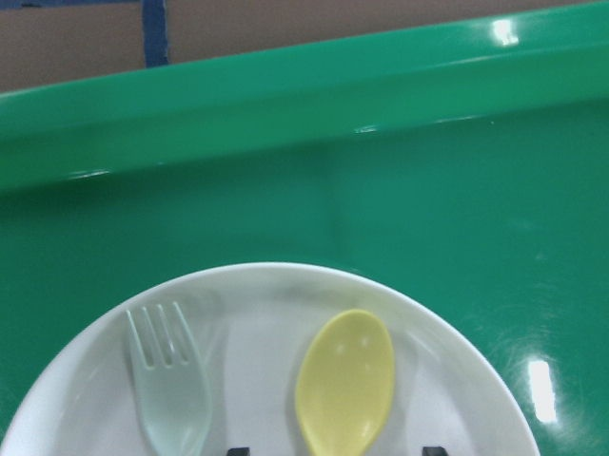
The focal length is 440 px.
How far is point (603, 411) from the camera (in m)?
0.163
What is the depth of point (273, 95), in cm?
13.4
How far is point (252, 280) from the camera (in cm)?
14.8
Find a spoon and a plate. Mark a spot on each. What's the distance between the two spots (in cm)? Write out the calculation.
Spoon: at (347, 370), depth ≈ 15.3 cm
Plate: at (254, 313), depth ≈ 15.6 cm
Gap in the image plane ≈ 3.8 cm
Depth gap = 15.6 − 15.3 = 0.3 cm
Distance = √(gap in the image plane² + depth gap²) = √(3.8² + 0.3²) = 3.8 cm
